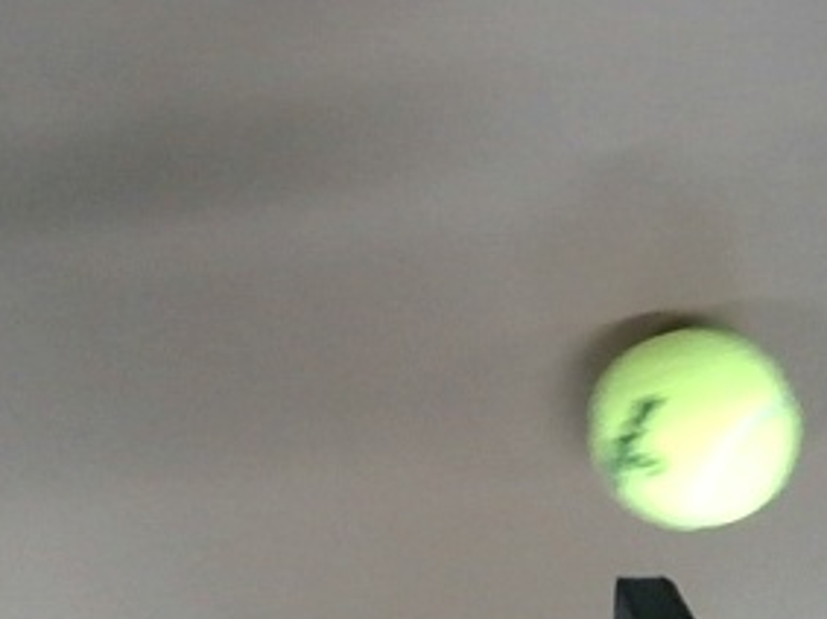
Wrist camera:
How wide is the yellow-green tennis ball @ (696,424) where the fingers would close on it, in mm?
69 millimetres or so.

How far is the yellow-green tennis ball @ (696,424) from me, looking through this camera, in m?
0.373 metres from the camera.

